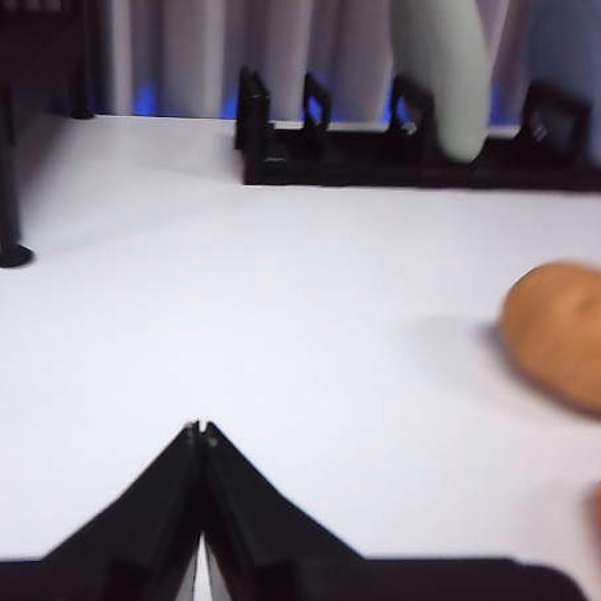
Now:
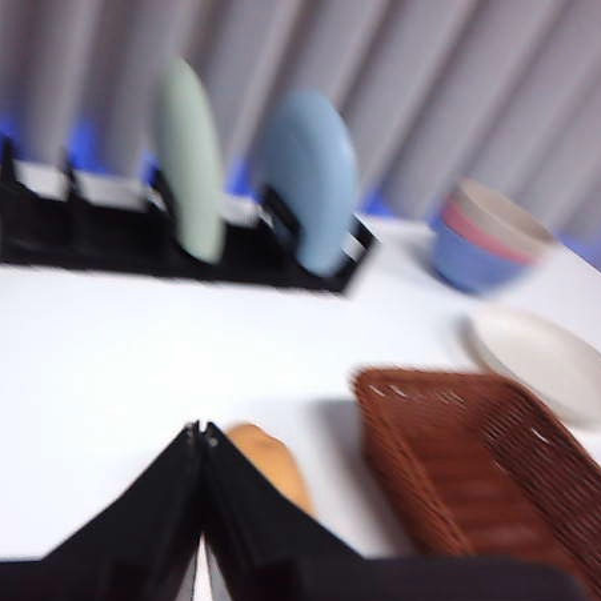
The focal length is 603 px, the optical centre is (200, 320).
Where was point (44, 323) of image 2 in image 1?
[298, 223]
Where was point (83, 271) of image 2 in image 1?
[331, 187]
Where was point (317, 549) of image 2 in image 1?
on the gripper
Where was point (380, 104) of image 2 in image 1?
out of view
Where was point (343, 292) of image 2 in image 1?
out of view
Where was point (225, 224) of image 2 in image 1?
[487, 140]
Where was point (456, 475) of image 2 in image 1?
out of view
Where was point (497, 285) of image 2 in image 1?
out of view
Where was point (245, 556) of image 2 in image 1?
on the gripper
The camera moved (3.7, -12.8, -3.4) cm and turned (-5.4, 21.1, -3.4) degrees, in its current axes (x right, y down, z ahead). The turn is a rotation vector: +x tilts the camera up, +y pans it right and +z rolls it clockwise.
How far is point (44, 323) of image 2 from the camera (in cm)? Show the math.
Same point in image 1: (298, 223)
Lens distortion: small
With the camera's turn undone = (298, 223) rotated by (5.4, -21.1, 3.4) degrees = (81, 162)
Shift in y = 162 - 323 = -161 px
Pixels from centre = 162 - 320 = -158 px
Depth = (focal length × move down - pixels from centre × move ahead) / shift = (603 × (-12.8) - (-158) × (-3.4)) / (-161) = (-7718.4 - 537.2) / (-161) = -8255.6 / (-161) = 51.3 cm
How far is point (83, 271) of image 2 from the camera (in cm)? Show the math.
Same point in image 1: (331, 187)
Lens distortion: small
With the camera's turn undone = (331, 187) rotated by (5.4, -21.1, 3.4) degrees = (116, 129)
Shift in y = 129 - 271 = -142 px
Pixels from centre = 129 - 320 = -191 px
Depth = (focal length × move down - pixels from centre × move ahead) / shift = (603 × (-12.8) - (-191) × (-3.4)) / (-142) = (-7718.4 - 649.4) / (-142) = -8367.8 / (-142) = 58.9 cm
